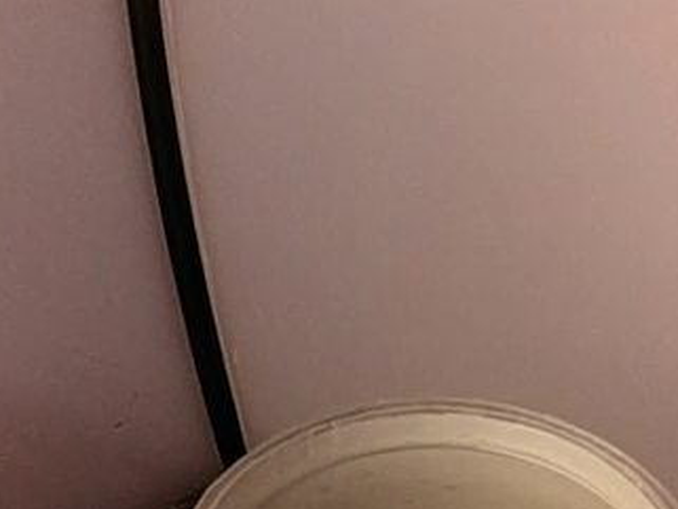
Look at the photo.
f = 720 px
Query: Distance of the spot at (662, 374) from camera < 29 cm? (yes/no)
Result: No
Query: Calculate the distance from the spot at (197, 482) to the spot at (284, 41). Use a full sentence.
Result: The vector from the spot at (197, 482) to the spot at (284, 41) has a length of 62.8 cm.
Query: Estimate the camera's range to the spot at (284, 41). Use a full sentence.
Result: The spot at (284, 41) appears at a camera distance of 72.1 cm.
Query: From where the camera sits, does the spot at (197, 482) lie nearer than the spot at (87, 148)? (yes/no)
Result: No
Query: How far into the scene is the spot at (167, 374), counting from the camera? Use a full sentence.
Result: The image puts the spot at (167, 374) at a depth of 94.7 cm.
Query: The spot at (603, 45) and the spot at (93, 279): which is further from the camera? Use a full sentence.
Result: Of the spot at (603, 45) and the spot at (93, 279), the one sitting further away is the spot at (93, 279).
Query: Distance, the spot at (167, 374) to the spot at (87, 148)? Use a full sentence.
Result: The straight-line distance between the spot at (167, 374) and the spot at (87, 148) is 31.5 cm.
